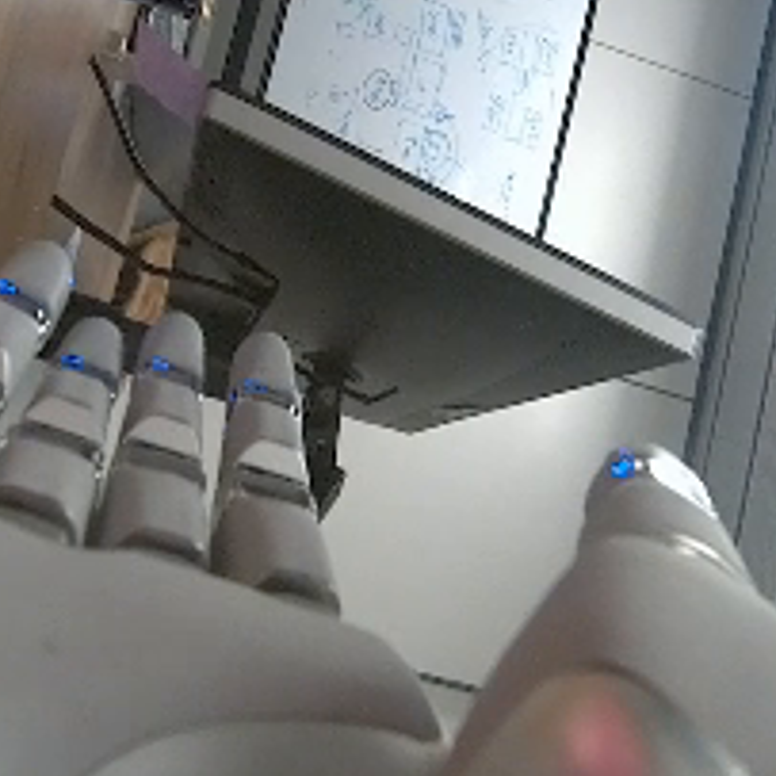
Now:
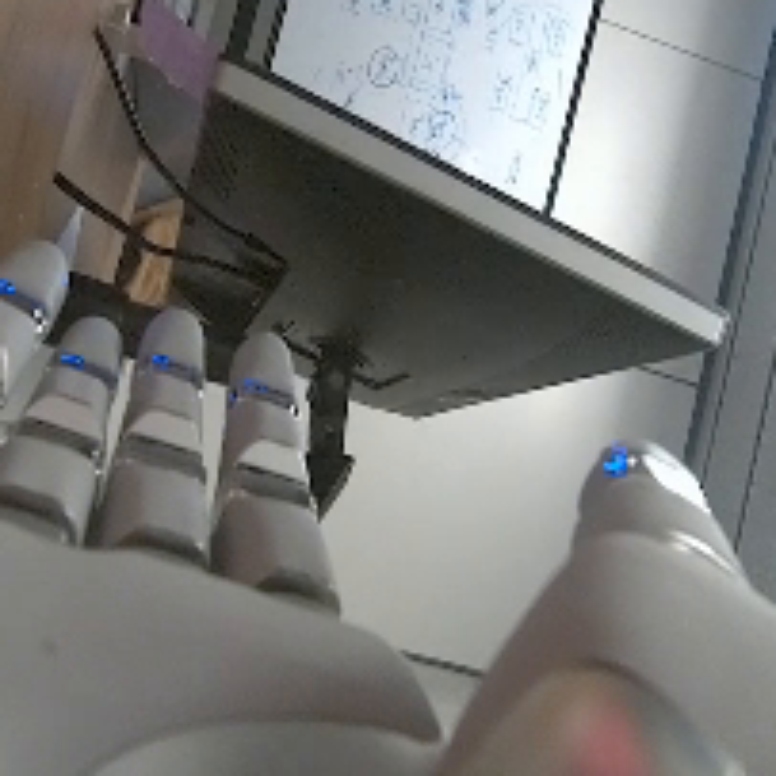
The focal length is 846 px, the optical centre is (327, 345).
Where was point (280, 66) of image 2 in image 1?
[274, 90]
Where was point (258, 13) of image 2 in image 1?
[254, 36]
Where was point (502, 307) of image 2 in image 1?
[488, 323]
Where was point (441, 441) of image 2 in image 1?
[436, 454]
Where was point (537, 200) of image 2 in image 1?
[525, 219]
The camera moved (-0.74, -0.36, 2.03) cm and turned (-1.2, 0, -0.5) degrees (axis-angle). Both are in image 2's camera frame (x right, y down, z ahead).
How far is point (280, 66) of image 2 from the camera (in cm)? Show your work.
Same point in image 1: (274, 90)
Lens distortion: small, but non-square pixels can throw off triangulation
Depth by eye ≈ 202.9 cm
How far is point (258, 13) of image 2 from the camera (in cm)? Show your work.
Same point in image 1: (254, 36)
Lens distortion: small, but non-square pixels can throw off triangulation
Depth by eye ≈ 202.9 cm
